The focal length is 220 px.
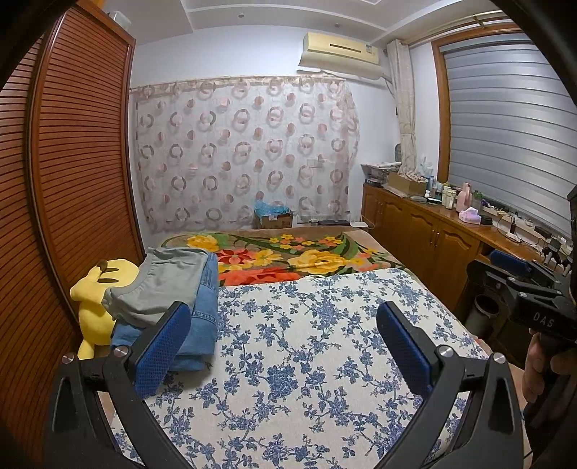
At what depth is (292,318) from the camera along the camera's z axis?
0.434m

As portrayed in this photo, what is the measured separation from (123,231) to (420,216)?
2.061 meters

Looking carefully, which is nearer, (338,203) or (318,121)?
(318,121)

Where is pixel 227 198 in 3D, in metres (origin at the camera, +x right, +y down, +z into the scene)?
(-0.545, -0.437, 2.142)

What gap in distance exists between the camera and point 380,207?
82.52 inches

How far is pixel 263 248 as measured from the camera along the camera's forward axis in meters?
1.322

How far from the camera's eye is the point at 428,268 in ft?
4.828

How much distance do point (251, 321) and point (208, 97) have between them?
2124 millimetres

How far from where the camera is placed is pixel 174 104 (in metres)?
1.679

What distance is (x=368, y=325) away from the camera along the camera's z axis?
1.319 ft

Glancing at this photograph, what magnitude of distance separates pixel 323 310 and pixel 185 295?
27.8cm

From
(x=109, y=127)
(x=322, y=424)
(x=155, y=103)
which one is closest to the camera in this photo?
(x=322, y=424)

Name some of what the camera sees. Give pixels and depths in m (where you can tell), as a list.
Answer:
- cardboard box (274, 218): 2.013 m
- yellow plush toy (94, 307)
- wooden cabinet (433, 235): 1.413 m
- blue-flowered cover (307, 343): 0.372 m
- slatted wardrobe (72, 180)
- bright floral blanket (289, 260): 1.199 m

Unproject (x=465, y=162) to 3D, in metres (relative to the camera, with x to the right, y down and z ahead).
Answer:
(1.590, -0.701, 1.361)

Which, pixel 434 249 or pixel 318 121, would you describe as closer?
pixel 434 249

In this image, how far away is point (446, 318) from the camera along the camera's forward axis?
388 millimetres

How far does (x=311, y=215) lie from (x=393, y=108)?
1637 millimetres

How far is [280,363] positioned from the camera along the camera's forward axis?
33.1 centimetres
